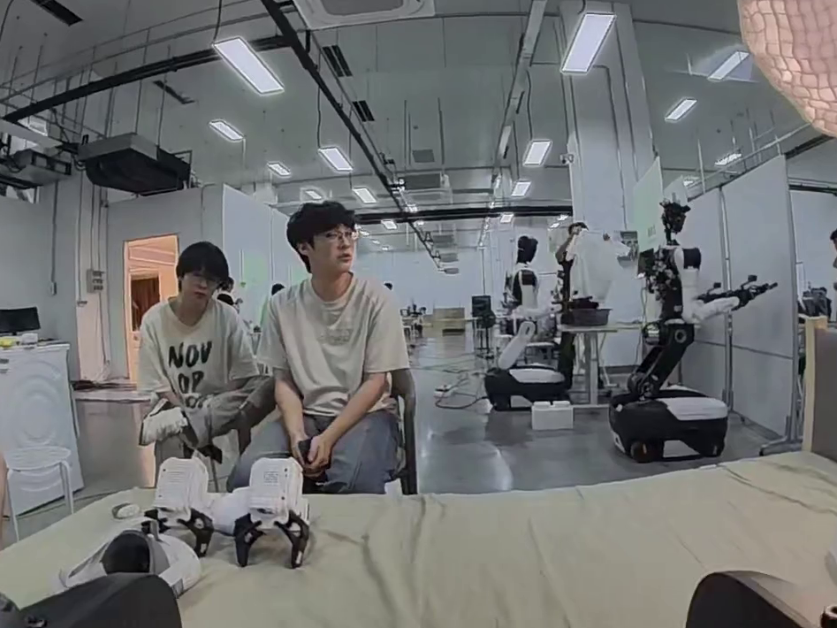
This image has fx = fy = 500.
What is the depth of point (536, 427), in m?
3.662
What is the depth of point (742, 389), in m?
3.203
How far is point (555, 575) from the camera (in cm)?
75.9
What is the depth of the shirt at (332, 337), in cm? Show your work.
Actual size ≈ 47.7 cm
Endpoints: (278, 374), (391, 297)
Size in the image = sqrt((391 - 278)^2 + (374 - 297)^2) = 137 px
Depth = focal length * actual size / size in the image = 500 * 47.7 / 137 = 174.1 cm
